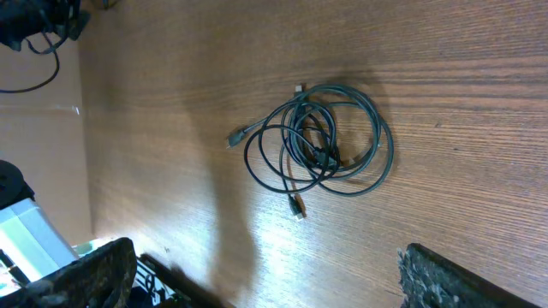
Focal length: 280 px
Operator: Determine how far the end effector tips are from the small plug at pixel <294, 204>. In m, please. Round it.
Robot: 0.23 m.
